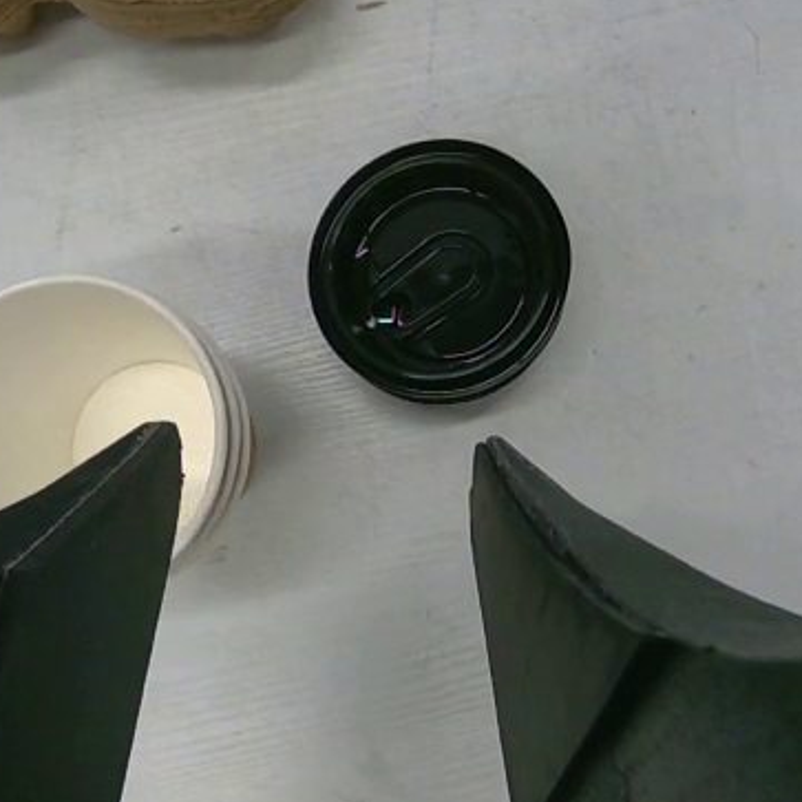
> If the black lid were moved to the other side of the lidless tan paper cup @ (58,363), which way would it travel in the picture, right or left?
Left
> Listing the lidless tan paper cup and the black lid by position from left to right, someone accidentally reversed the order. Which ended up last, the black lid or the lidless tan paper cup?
The lidless tan paper cup
